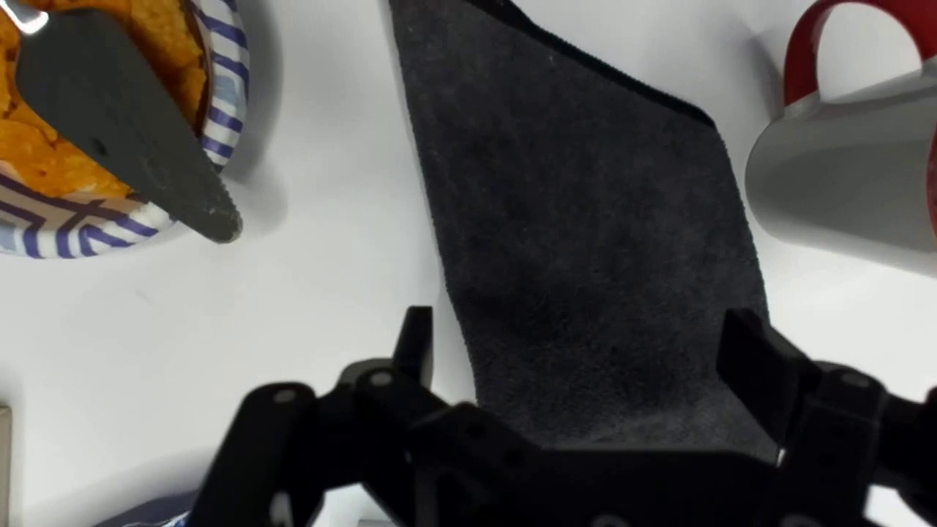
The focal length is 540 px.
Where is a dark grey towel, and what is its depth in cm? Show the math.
Position in the image: (600, 262)
Edge pixels: (442, 259), (738, 195)
Size in pixels = √((738 - 442)² + (259 - 195)²) = 303 px
Real size ≈ 14.6 cm
Depth = focal length × real size / size in pixels = 540 × 14.6 / 303 = 26.0 cm
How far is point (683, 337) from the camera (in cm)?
24.9
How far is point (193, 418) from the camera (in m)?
0.261
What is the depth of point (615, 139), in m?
0.256
